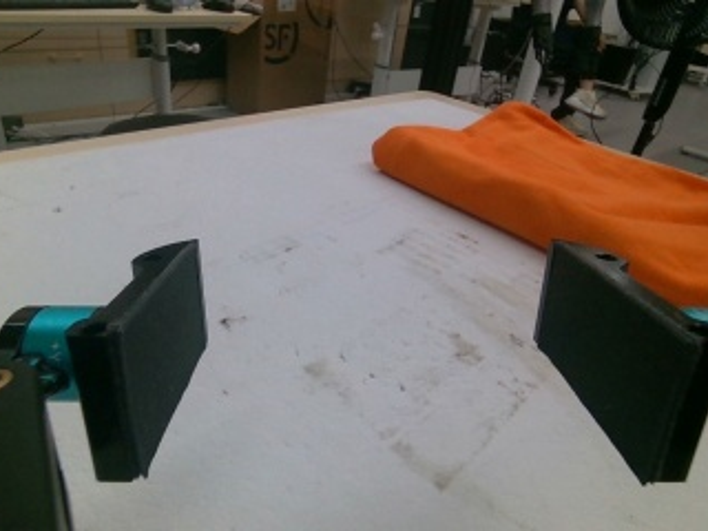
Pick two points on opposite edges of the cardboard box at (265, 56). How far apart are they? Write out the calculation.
Real span ≈ 54.6 cm
Edge pixels: (228, 56), (326, 56)
Span in the image = 326 - 228 = 98 px
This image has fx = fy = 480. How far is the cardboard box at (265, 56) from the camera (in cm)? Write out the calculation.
Depth = focal length × real span / span in the image = 480 × 54.6 / 98 = 267.4 cm
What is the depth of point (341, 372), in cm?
21.3
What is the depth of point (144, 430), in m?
0.076
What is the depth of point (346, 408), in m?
0.197
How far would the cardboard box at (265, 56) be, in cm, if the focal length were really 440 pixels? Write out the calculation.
Depth = focal length × real span / span in the image = 440 × 54.6 / 98 = 245.1 cm
